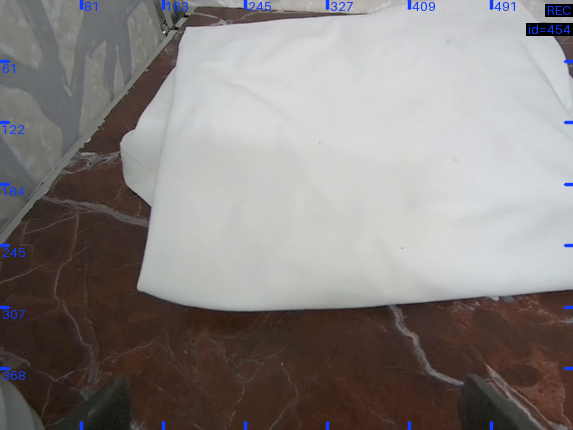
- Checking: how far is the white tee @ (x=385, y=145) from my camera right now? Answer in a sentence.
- The estimated depth of the white tee @ (x=385, y=145) from the camera is 0.199 m.
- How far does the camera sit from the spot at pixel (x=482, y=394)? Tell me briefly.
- The spot at pixel (x=482, y=394) sits 0.083 m from the camera.
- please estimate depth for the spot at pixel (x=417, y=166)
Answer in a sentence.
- The camera depth at the spot at pixel (x=417, y=166) is 0.188 m.
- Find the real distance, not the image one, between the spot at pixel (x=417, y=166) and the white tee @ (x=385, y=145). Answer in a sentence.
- In the real scene, the spot at pixel (x=417, y=166) and the white tee @ (x=385, y=145) are separated by 0.023 m, point to point.
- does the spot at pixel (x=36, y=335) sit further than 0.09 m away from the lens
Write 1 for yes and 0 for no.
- 1
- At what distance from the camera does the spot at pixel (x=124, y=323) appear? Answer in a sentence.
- The spot at pixel (x=124, y=323) is at a depth of 0.178 m.
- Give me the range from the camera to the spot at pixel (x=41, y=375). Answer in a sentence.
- In this image, the depth of the spot at pixel (x=41, y=375) is roughly 0.167 m.
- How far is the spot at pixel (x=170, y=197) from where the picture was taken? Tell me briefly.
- The spot at pixel (x=170, y=197) sits 0.174 m from the camera.
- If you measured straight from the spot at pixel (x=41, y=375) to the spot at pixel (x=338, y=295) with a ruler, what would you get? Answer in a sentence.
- The straight-line distance between the spot at pixel (x=41, y=375) and the spot at pixel (x=338, y=295) is 0.151 m.
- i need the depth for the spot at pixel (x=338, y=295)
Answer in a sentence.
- The spot at pixel (x=338, y=295) has a depth from the camera of 0.161 m.
